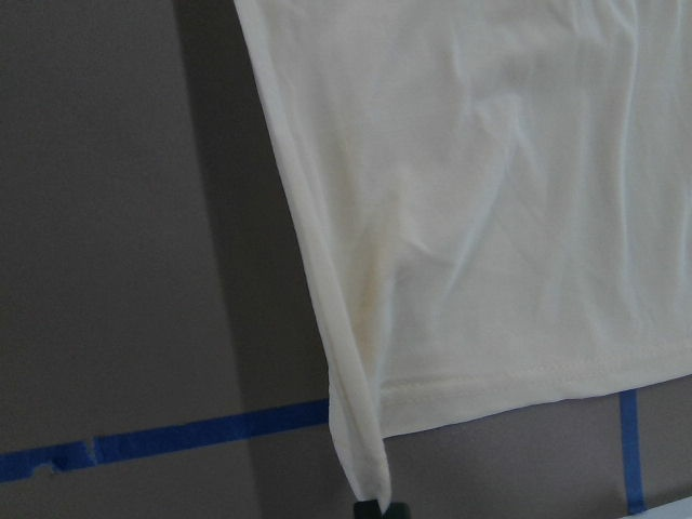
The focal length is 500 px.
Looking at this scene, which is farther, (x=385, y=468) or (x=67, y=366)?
(x=67, y=366)

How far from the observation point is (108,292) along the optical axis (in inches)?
7.16

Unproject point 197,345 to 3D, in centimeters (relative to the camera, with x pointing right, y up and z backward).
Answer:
(-5.6, -3.1, -19.0)

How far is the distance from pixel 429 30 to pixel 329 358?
0.469 feet

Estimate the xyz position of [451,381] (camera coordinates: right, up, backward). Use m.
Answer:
(0.045, -0.051, -0.216)

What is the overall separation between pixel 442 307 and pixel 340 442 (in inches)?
3.17

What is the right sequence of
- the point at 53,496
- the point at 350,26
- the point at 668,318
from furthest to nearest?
1. the point at 668,318
2. the point at 350,26
3. the point at 53,496

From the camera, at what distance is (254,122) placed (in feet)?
0.637

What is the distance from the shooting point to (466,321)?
0.218m

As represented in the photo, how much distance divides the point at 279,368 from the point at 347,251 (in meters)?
0.054

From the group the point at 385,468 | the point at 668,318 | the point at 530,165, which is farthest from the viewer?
the point at 668,318

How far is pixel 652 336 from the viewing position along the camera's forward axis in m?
0.244

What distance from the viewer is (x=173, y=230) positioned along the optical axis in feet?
0.614

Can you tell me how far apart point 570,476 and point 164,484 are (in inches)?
7.07

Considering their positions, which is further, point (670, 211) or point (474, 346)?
point (670, 211)

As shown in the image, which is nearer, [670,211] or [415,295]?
[415,295]

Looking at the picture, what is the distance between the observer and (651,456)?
247 mm

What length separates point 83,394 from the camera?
180mm

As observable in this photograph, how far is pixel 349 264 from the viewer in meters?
0.204

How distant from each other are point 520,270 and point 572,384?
2.32 inches

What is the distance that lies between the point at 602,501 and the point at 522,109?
0.618ft

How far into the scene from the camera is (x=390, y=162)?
208 mm

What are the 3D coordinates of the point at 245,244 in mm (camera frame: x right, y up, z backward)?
(-39, 7, -194)
